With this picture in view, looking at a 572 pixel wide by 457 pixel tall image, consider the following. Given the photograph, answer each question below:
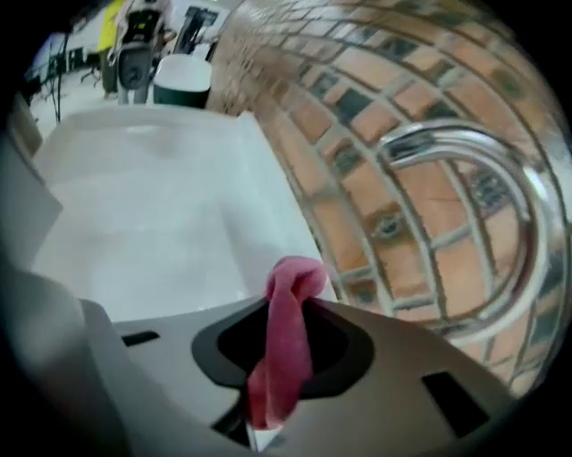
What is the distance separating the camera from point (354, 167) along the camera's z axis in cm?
15.6

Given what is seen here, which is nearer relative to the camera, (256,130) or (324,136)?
(324,136)

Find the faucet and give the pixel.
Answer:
[539,223]

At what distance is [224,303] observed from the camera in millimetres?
162

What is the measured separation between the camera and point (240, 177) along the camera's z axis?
9.87 inches

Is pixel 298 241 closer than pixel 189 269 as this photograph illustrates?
No

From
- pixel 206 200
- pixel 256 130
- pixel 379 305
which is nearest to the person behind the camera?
pixel 379 305

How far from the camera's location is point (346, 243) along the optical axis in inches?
7.04

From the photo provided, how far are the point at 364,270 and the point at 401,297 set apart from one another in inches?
2.37

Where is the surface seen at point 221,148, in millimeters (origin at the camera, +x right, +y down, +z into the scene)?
(-146, -176, 261)

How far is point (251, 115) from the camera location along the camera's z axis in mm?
308

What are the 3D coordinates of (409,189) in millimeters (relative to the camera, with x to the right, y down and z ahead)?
(131, -40, 111)

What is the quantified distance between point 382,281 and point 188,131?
45.5cm

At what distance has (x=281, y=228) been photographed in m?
0.229

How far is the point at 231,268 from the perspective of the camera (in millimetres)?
183

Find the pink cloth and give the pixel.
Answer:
(288, 339)

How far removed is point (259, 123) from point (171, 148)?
0.222m

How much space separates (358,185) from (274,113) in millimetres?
255

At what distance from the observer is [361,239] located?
16.2 cm
